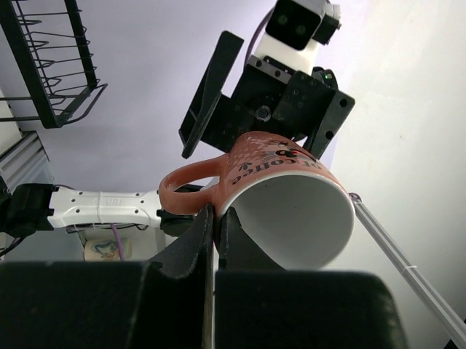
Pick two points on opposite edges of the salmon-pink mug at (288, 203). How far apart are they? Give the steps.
Actual size ≈ 9.8 cm
Endpoints: (200, 161), (350, 234)
Size in the image = sqrt((350 - 200)^2 + (234 - 161)^2) = 167 px
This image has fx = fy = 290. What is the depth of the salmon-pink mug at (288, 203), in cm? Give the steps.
Depth = focal length * actual size / size in the image = 290 * 9.8 / 167 = 17.0 cm
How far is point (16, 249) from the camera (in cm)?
62.2
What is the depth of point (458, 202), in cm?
118.4
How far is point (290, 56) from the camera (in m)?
0.27
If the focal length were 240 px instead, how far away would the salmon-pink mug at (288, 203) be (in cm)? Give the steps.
Depth = focal length * actual size / size in the image = 240 * 9.8 / 167 = 14.1 cm
